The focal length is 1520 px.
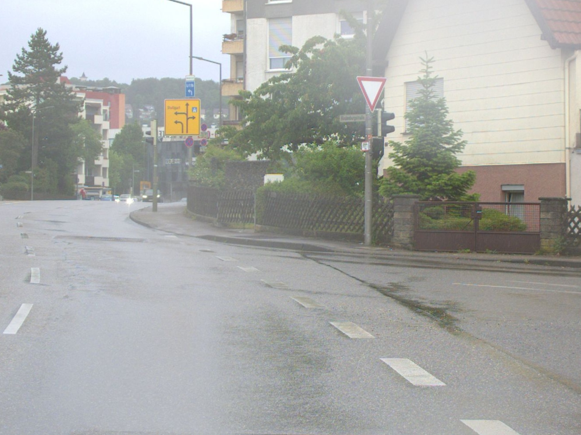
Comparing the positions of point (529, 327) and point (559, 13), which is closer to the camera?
point (529, 327)

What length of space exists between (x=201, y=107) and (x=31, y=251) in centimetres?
3660

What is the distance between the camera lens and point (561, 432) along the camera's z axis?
9.37 m

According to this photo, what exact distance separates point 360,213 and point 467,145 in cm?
270

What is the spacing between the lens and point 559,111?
33.1 metres

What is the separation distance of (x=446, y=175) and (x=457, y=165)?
299 mm

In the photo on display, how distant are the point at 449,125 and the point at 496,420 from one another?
2280 cm

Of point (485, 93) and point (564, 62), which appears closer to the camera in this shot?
point (564, 62)

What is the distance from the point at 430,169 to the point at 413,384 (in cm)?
2087

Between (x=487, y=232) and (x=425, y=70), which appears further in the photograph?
(x=425, y=70)

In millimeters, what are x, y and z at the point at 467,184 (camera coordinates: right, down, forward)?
(3707, -682, 31855)

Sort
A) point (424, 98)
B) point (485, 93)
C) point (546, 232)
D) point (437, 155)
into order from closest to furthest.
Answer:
point (546, 232) → point (437, 155) → point (485, 93) → point (424, 98)

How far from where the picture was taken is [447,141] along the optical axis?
105 ft

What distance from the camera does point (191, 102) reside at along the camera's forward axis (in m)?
62.4

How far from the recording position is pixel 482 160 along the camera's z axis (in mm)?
35678

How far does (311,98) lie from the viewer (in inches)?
1678

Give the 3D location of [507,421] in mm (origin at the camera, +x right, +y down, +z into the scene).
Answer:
(1387, 1296, 9757)

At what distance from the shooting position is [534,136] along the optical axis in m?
34.0

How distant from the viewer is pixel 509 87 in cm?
3477

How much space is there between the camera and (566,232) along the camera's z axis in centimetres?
2884

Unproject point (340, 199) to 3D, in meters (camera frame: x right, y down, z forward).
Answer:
(1.09, -0.39, 33.04)

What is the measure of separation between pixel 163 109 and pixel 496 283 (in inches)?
1662

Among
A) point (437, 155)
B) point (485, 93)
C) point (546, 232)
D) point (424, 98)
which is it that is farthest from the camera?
point (424, 98)
